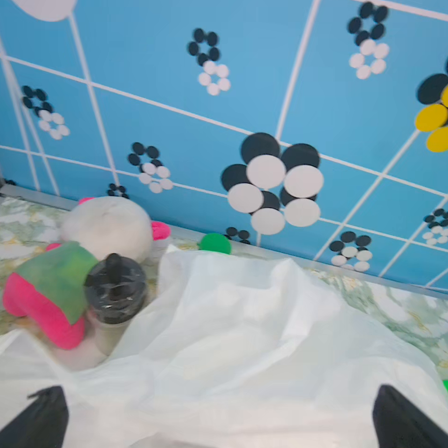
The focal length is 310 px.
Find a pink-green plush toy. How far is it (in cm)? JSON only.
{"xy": [51, 287], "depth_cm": 34.6}
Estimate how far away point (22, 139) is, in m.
0.482
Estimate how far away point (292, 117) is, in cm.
40.1
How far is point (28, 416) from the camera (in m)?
0.078
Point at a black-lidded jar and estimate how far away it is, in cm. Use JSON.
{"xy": [114, 291], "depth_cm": 31.4}
